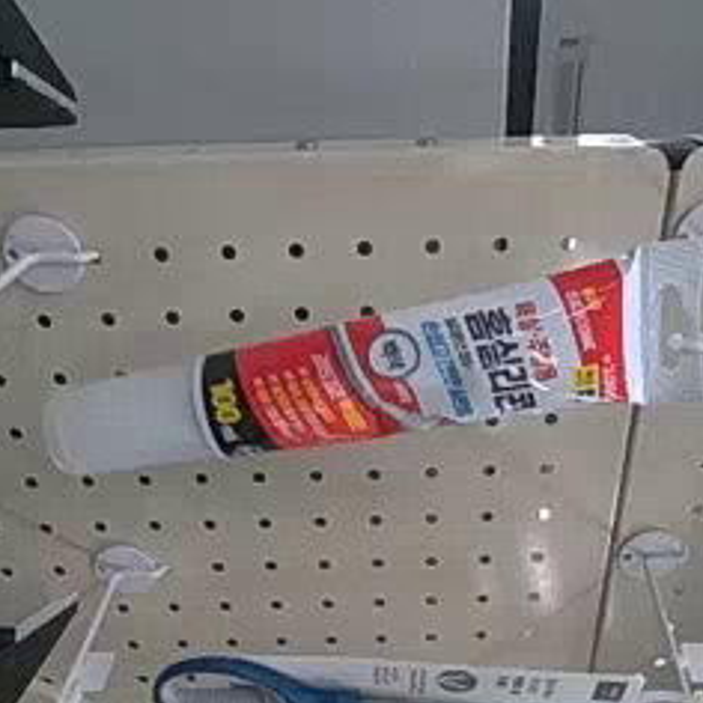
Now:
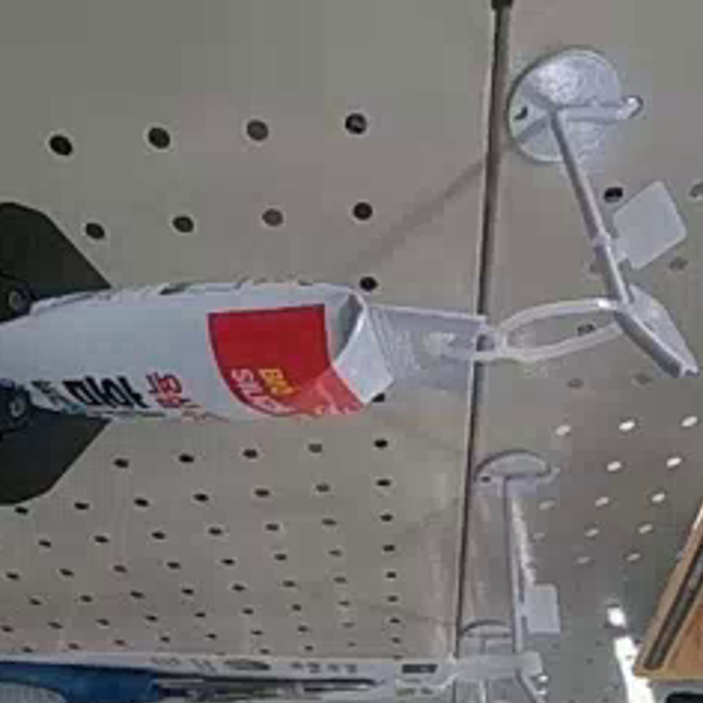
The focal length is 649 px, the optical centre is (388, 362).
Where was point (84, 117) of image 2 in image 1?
[387, 231]
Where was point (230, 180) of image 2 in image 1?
[474, 279]
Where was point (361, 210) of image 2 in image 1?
hidden
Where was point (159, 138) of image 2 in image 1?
[432, 247]
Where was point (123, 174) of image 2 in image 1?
[401, 271]
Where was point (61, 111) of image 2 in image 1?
[372, 226]
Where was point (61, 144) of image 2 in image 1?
[364, 249]
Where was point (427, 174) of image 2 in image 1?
hidden
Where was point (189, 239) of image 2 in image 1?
hidden
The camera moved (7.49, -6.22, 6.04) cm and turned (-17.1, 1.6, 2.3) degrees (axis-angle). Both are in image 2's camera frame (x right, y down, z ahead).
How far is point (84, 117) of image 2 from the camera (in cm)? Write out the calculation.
In image 1: (387, 231)
Lens distortion: small
Corrected for the turn = (387, 231) rotated by (17.1, -1.6, -2.3) degrees = (357, 10)
Shift in x = 357 - 84 = 273 px
Pixels from centre = 357 - 388 = -31 px
Depth = (focal length * move right - pixels from centre * move ahead) / shift = (649 * 7.49 - (-31) * 6.04) / 273 = (4861.01 - (-187.24)) / 273 = 5048.25 / 273 = 18.5 cm
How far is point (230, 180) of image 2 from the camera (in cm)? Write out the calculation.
In image 1: (474, 279)
Lens distortion: small
Corrected for the turn = (474, 279) rotated by (17.1, -1.6, -2.3) degrees = (455, 65)
Shift in x = 455 - 230 = 225 px
Pixels from centre = 455 - 388 = 67 px
Depth = (focal length * move right - pixels from centre * move ahead) / shift = (649 * 7.49 - 67 * 6.04) / 225 = (4861.01 - 404.68) / 225 = 4456.33 / 225 = 19.8 cm
